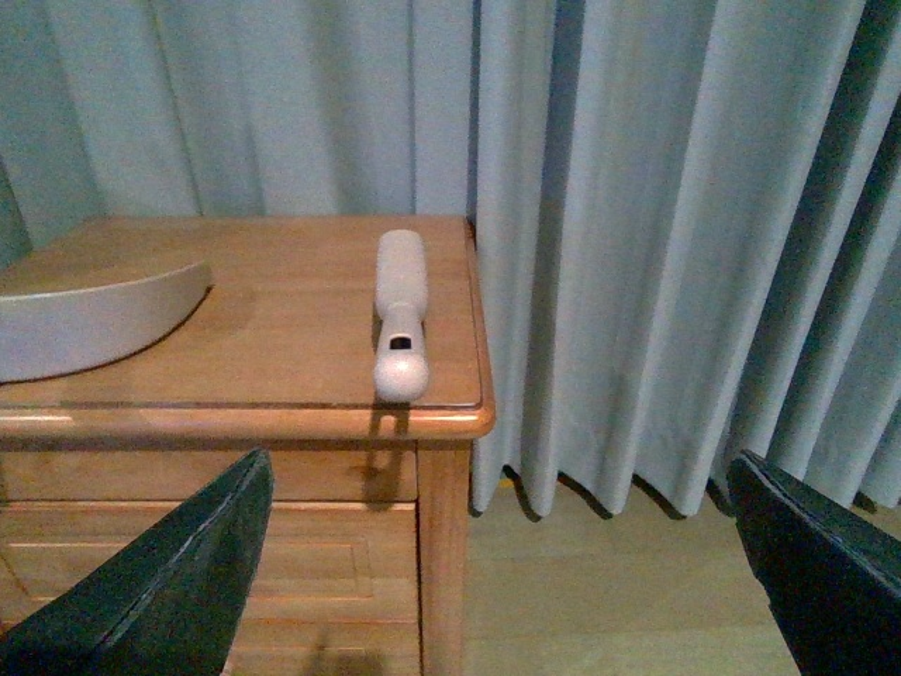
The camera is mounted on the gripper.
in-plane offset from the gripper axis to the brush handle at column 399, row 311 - left 3.9cm / down 8.1cm
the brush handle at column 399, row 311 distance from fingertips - 24.0cm
